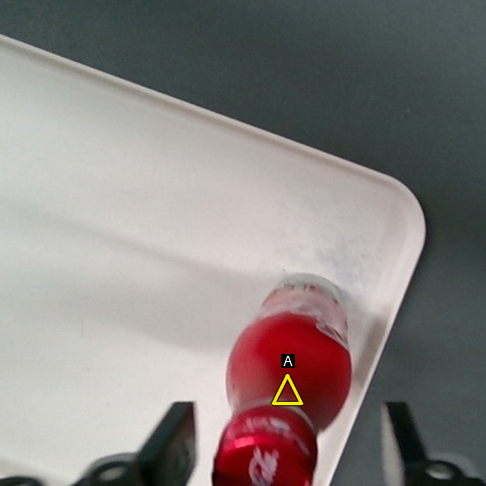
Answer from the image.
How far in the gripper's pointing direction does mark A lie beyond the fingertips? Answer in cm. 1.3
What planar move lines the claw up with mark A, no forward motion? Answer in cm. right by 0.1 and up by 0.6
